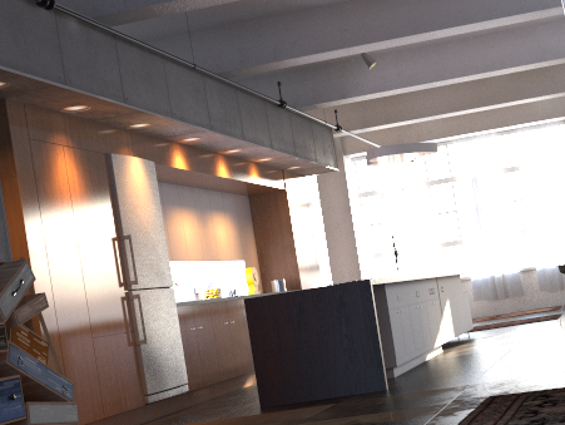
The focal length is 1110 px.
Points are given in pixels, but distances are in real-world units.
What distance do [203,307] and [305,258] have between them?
161 inches

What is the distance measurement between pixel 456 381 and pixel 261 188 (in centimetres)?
632

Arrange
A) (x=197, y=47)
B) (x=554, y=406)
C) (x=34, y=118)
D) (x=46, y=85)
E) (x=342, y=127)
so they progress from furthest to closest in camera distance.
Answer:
(x=342, y=127) → (x=197, y=47) → (x=34, y=118) → (x=46, y=85) → (x=554, y=406)

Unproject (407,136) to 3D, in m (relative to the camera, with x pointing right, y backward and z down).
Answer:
(2.32, -20.56, -1.42)

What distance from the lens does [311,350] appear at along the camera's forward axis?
31.5 ft

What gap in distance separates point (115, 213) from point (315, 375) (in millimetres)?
2337

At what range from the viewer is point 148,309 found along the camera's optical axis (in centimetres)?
1038

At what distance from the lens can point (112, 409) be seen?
9.49 metres

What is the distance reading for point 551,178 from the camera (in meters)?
22.4

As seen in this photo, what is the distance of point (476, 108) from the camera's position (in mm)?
17361

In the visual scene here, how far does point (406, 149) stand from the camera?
15.1 m

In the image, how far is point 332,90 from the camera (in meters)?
15.1

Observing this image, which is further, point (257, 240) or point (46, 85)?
point (257, 240)

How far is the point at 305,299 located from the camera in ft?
31.6

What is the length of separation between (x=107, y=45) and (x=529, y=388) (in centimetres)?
449

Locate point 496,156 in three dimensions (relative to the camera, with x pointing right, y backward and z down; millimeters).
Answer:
(4429, -22777, -1181)

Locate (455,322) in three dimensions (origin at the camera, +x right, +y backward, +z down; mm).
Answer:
(2255, -14339, 1440)

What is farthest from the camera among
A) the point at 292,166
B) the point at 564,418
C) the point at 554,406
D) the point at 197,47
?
the point at 292,166

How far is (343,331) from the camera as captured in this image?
31.2ft

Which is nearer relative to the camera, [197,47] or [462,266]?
[197,47]

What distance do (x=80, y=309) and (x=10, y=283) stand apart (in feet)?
11.2

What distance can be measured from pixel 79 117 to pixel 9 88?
56.7 inches
